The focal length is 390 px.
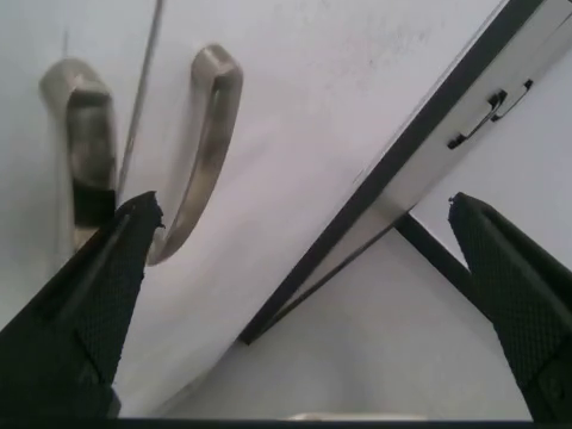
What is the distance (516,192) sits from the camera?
1045 millimetres

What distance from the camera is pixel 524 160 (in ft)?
3.281

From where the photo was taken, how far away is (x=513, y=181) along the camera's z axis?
3.395 feet

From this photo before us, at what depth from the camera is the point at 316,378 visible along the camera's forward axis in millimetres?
833

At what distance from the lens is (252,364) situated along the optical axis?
0.817 meters

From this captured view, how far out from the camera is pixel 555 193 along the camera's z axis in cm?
100.0

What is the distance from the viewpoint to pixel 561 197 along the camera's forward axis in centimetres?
99.5

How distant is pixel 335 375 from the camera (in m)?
0.863

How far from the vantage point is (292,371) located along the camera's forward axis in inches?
32.78
